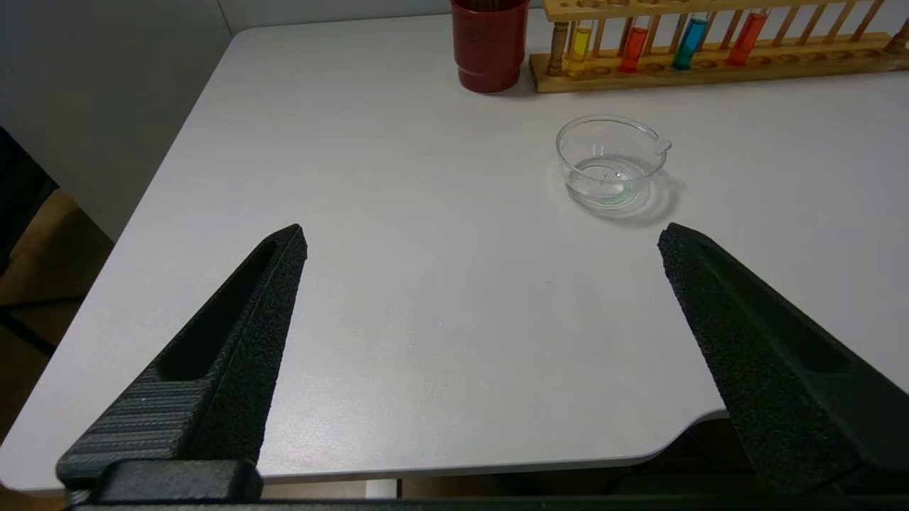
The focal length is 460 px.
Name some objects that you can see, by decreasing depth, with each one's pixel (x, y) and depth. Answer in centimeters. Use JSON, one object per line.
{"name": "wooden test tube rack", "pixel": [809, 42], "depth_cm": 50.1}
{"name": "test tube", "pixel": [576, 65], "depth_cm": 48.8}
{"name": "test tube", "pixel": [636, 37], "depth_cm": 46.9}
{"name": "test tube", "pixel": [748, 37], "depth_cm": 46.7}
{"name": "test tube", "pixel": [696, 28], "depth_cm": 46.0}
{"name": "dark red cup", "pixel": [489, 35], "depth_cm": 45.3}
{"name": "clear glass bowl", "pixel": [606, 161], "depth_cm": 41.2}

